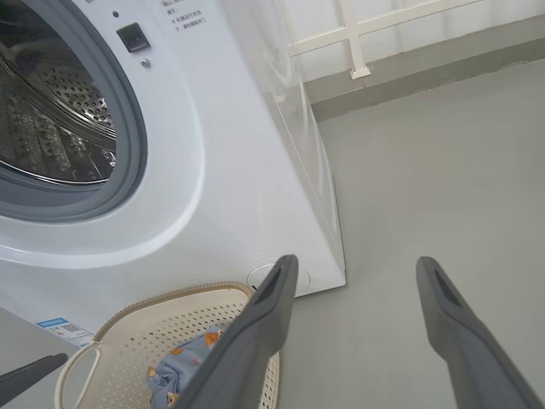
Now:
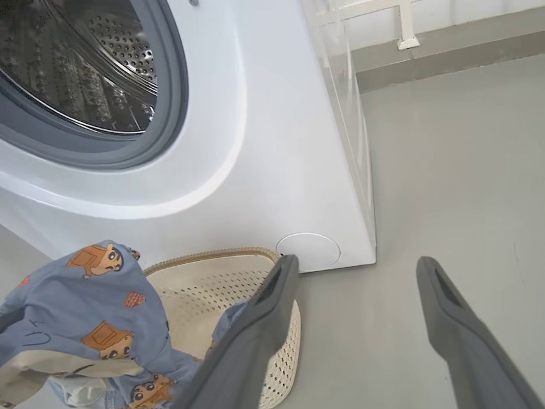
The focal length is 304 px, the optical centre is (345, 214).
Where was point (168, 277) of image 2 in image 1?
[140, 319]
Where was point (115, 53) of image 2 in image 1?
[71, 103]
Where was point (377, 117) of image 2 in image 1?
[337, 142]
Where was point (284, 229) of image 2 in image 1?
[253, 261]
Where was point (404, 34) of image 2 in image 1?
[355, 64]
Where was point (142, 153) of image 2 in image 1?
[106, 202]
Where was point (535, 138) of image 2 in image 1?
[482, 152]
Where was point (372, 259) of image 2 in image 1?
[342, 282]
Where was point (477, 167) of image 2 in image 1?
[433, 183]
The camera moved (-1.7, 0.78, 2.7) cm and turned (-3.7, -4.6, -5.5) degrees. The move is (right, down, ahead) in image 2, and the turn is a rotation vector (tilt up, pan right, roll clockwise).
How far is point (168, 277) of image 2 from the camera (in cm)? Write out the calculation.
Same point in image 1: (140, 319)
Lens distortion: small
With the camera's turn undone = (140, 319) rotated by (3.7, 4.6, 5.5) degrees = (169, 275)
Parallax in y = 275 − 277 = -2 px, too small to triangulate
Depth by eye ≈ 50.8 cm
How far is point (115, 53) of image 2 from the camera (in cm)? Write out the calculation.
Same point in image 1: (71, 103)
Lens distortion: too large to triangulate
Depth by eye ≈ 54.6 cm
